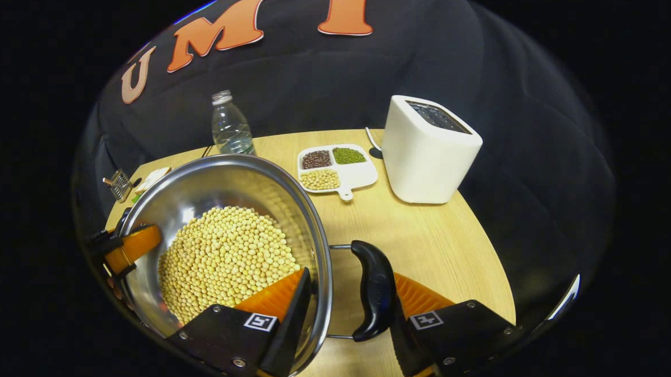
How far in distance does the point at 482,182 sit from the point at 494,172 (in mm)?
69

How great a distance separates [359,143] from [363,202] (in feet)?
0.80

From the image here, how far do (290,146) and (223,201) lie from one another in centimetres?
31.9

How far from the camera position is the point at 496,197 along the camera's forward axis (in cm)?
46.3

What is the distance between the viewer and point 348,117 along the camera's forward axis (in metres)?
0.58

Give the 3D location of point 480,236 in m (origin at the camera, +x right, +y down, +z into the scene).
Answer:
(0.264, 0.097, 0.245)

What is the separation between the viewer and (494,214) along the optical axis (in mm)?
471

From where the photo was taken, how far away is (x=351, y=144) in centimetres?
45.8

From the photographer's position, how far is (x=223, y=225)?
19.5 cm

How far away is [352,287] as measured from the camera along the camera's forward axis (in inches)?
7.85

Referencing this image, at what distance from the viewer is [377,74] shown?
46.8 cm

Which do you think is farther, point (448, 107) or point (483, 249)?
point (448, 107)

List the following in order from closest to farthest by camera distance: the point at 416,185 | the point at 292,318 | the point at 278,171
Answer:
the point at 292,318
the point at 278,171
the point at 416,185

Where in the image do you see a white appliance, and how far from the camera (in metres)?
[430, 148], 0.226 metres

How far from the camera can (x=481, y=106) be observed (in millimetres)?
450

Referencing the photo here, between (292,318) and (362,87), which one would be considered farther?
(362,87)

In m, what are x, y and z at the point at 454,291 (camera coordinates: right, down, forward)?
(0.167, 0.164, 0.177)

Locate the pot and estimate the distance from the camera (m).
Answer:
[231, 180], 0.191 m

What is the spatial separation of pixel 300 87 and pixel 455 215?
563mm
